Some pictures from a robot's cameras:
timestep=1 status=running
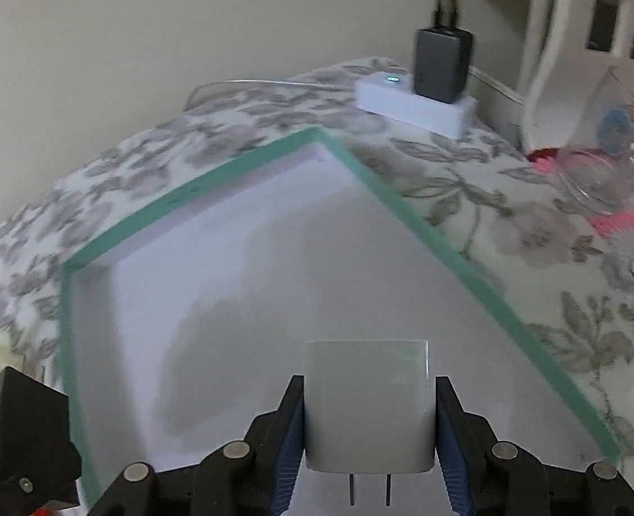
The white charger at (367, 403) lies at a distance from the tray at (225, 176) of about 20.9 cm.
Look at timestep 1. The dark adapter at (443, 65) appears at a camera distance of 24.6 cm.
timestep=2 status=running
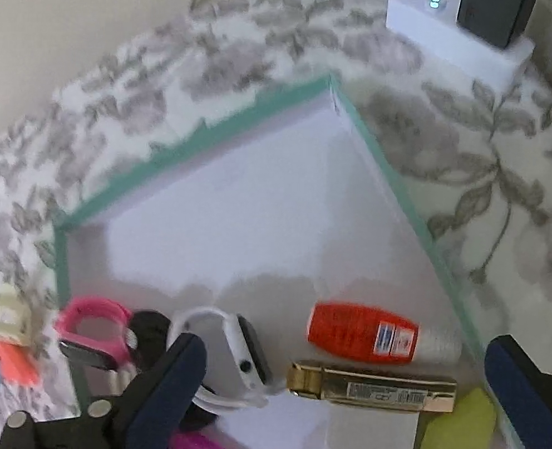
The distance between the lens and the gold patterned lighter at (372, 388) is 13.9 cm.
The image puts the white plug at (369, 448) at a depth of 12.5 cm.
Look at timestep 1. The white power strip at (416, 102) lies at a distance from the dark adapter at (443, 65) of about 4.8 cm.
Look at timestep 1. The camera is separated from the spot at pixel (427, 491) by 12.3 cm.
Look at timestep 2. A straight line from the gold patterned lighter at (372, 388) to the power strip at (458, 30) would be 23.7 cm long.
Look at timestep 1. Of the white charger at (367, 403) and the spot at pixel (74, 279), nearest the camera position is the white charger at (367, 403).
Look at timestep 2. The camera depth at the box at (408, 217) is 16.2 cm.
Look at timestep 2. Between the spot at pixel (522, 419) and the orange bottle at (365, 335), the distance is 8.9 cm.
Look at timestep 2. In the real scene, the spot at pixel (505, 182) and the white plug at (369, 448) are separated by 17.0 cm, point to point.
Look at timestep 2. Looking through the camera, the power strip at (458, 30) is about 19.0 cm away.
